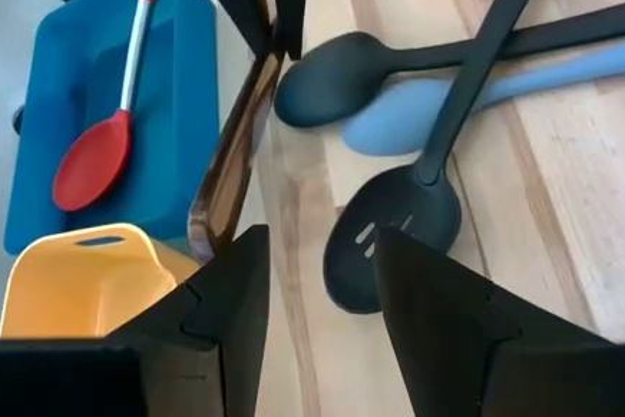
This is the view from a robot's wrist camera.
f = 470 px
Query: Imagine walking toward the camera from a point far beyond both objects along its line of sight. Which would you reach second, the red spoon seen at 98,159 or the black slotted spoon seen at 354,265?
Result: the black slotted spoon
Query: If the photo is revealed on screen with a downward wipe, which of the black slotted spoon seen at 354,265 or the red spoon seen at 98,159 shows up first?
Result: the red spoon
Query: To separate the grey-blue spatula seen at 399,118 from the red spoon seen at 98,159 by inserting the gripper between them, on which side of the red spoon seen at 98,159 does it enter in the image, left or right?
Result: right
Query: Printed on a clear overhead transparency and flipped over, which side of the red spoon seen at 98,159 would the black slotted spoon seen at 354,265 show up on, right or left?
Result: left
Query: In top-left-origin pixel coordinates, is the y of the black slotted spoon seen at 354,265 minus the y of the grey-blue spatula seen at 399,118 negative or positive?
Result: positive
Query: Would the camera flash's light be stronger by the time it reached the black slotted spoon seen at 354,265 than at the red spoon seen at 98,159?
Result: yes
